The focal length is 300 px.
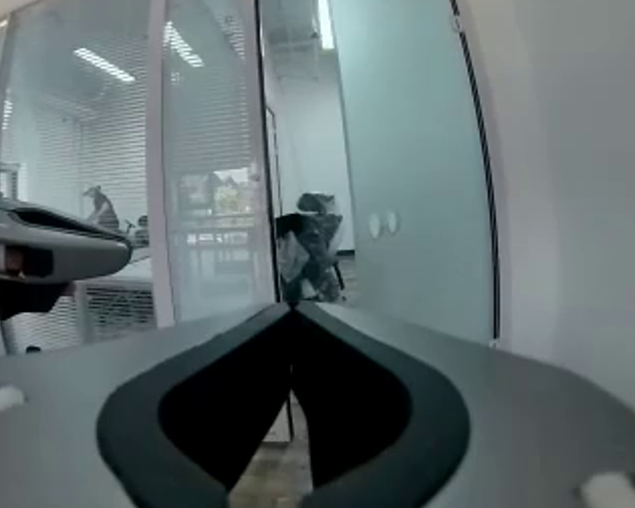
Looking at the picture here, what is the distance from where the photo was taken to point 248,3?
90.3 centimetres

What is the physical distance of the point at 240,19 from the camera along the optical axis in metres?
0.92

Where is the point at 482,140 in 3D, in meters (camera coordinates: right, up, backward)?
(0.623, 0.387, -1.005)

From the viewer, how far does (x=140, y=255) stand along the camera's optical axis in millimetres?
1125

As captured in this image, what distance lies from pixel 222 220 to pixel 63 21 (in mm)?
1315

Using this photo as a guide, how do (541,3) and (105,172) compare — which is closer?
(541,3)

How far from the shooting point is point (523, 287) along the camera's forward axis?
3.597 feet

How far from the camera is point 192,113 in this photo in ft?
3.31

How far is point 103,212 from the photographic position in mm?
1093

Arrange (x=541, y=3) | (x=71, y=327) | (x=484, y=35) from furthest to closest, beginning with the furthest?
1. (x=71, y=327)
2. (x=484, y=35)
3. (x=541, y=3)

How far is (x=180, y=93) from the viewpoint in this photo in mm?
991

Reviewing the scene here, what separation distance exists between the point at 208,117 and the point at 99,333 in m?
1.06

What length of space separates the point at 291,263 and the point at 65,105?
1.59 meters

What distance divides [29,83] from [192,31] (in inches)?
37.14

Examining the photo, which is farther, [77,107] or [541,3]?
[77,107]

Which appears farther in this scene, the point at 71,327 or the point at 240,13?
the point at 71,327

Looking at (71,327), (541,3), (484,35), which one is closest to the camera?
(541,3)

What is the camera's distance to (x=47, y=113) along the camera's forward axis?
1009 millimetres

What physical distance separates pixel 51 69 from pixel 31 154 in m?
0.42

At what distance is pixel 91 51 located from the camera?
3.100 ft

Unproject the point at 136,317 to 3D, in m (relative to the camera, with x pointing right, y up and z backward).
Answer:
(-0.731, -0.296, -1.186)

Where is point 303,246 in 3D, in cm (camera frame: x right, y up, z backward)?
(-9.6, 4.5, -211.9)

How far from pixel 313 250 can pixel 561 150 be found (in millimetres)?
1607
